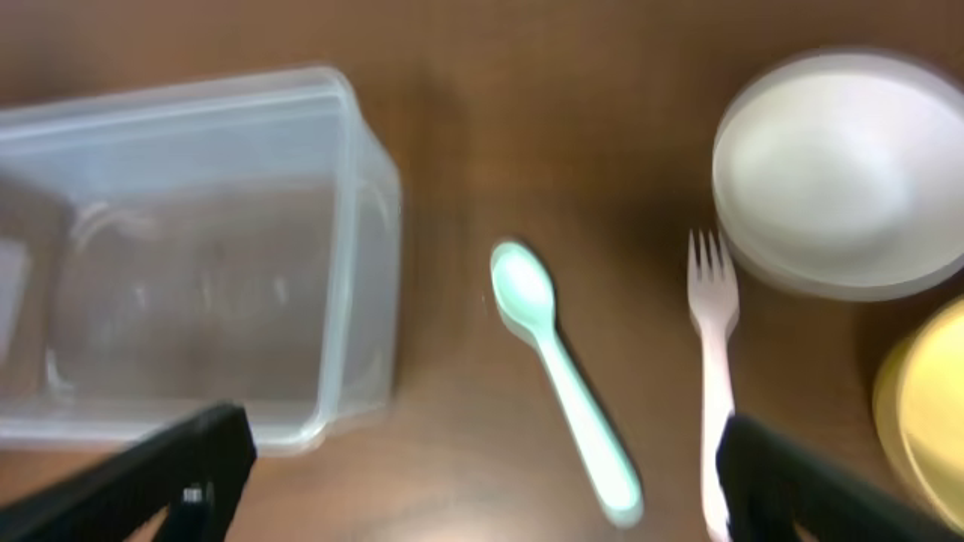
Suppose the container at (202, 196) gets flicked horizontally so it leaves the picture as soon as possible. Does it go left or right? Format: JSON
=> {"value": "left"}
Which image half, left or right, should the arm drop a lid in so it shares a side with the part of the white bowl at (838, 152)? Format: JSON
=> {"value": "right"}
